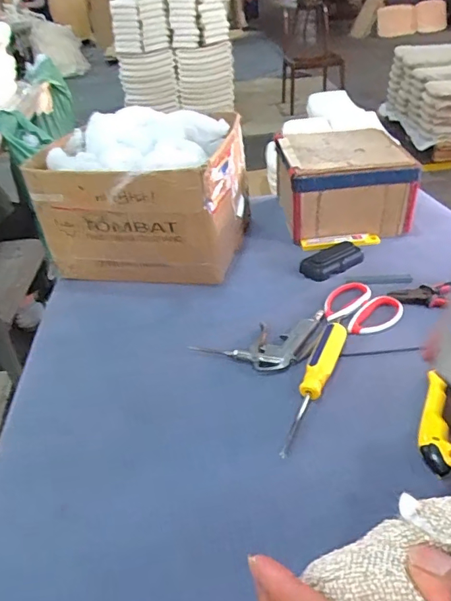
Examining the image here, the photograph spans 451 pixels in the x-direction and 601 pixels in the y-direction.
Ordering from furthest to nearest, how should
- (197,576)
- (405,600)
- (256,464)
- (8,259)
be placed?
(8,259) > (256,464) > (197,576) > (405,600)

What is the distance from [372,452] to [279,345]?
0.181 m

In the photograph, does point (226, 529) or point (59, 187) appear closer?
point (226, 529)

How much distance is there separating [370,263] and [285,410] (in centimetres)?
34.3

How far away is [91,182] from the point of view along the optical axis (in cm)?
67.3

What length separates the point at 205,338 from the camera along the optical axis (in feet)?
2.117

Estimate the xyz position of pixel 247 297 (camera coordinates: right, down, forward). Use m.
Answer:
(0.034, -0.005, 0.719)

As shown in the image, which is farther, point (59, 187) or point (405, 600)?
point (59, 187)

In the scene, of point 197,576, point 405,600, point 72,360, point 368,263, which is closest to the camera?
point 405,600

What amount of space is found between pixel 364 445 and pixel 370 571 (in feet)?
1.030

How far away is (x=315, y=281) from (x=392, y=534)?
55.7 centimetres

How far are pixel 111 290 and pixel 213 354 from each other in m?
0.248

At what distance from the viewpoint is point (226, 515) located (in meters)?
0.448

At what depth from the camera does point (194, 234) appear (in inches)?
27.23

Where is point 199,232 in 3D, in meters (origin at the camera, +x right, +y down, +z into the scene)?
(-0.038, -0.100, 0.688)

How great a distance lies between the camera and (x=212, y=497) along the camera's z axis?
46.4 cm

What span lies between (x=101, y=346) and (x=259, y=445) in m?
0.258

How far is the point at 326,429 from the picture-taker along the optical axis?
20.15 inches

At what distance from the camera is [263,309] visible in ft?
2.248

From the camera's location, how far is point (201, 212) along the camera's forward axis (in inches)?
26.31

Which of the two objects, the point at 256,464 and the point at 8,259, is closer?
the point at 256,464

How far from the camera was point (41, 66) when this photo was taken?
2.472 m

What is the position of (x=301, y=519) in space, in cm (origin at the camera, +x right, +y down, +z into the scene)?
(7.1, 20.5, 44.1)
